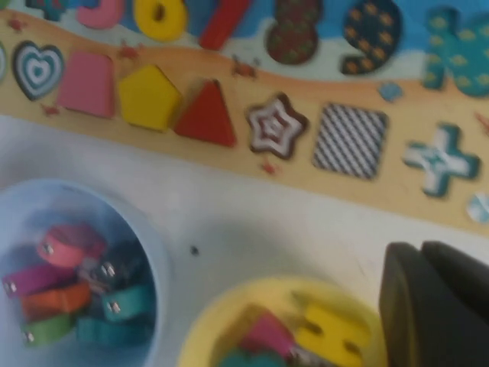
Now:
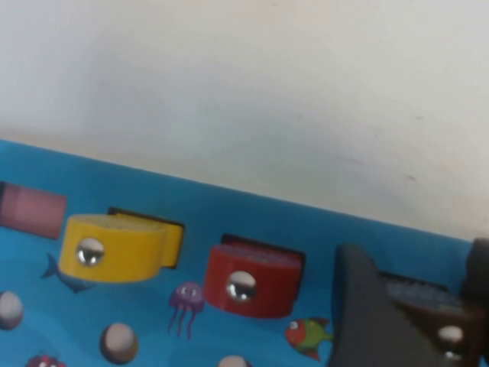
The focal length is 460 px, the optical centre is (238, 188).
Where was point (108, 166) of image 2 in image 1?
out of view
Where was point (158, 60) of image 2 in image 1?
out of view
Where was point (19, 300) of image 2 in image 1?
out of view
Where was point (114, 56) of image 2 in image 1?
out of view
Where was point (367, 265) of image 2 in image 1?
on the gripper
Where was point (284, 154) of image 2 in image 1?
out of view
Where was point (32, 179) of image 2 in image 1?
out of view
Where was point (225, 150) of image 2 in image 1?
out of view
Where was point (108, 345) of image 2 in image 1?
out of view
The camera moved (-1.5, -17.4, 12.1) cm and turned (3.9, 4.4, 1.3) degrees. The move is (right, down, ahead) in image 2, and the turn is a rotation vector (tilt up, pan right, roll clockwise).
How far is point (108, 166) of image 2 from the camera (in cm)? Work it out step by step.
In image 1: out of view, so can't triangulate
Estimated depth ~ 14.9 cm
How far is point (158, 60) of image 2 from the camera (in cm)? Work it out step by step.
In image 1: out of view, so can't triangulate
Estimated depth ~ 15.3 cm
